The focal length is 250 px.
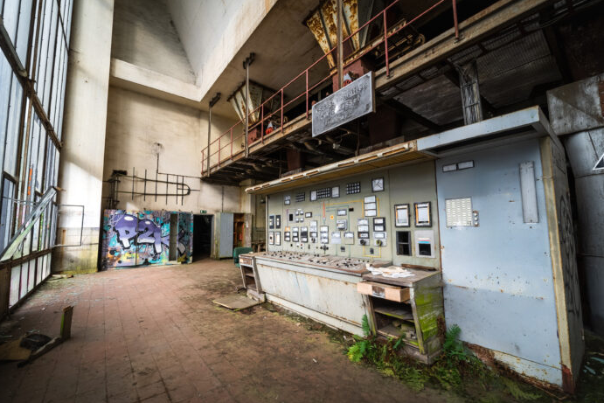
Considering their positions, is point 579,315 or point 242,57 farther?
point 242,57

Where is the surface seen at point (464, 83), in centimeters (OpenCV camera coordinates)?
(256, -185, 399)

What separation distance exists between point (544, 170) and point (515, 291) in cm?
139

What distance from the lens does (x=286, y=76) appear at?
10.2 meters

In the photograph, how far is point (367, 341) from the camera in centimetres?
326

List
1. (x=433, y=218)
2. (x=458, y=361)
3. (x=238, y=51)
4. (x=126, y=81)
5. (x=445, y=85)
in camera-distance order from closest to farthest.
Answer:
(x=458, y=361)
(x=433, y=218)
(x=445, y=85)
(x=238, y=51)
(x=126, y=81)

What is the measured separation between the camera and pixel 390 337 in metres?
3.19

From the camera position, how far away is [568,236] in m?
3.03

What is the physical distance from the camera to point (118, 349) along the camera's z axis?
3263 millimetres

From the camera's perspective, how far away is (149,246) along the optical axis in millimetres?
10382

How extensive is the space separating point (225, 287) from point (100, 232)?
6.20m

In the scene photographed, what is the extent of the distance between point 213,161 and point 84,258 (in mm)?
6791

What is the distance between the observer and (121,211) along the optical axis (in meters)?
9.89

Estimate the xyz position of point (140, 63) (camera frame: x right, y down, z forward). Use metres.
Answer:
(-7.74, -6.57, 11.83)

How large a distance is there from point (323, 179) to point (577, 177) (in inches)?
162

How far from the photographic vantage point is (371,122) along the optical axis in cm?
585

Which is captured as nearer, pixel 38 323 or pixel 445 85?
pixel 38 323

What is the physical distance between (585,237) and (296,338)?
4.83 m

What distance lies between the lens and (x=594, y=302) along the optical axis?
3.83m

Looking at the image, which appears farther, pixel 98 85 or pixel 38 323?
pixel 98 85

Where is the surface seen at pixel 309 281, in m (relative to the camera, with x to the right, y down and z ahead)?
(0.13, 1.39, 4.19)

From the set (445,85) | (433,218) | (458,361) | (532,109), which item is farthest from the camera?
(445,85)

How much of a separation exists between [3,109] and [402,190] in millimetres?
6547
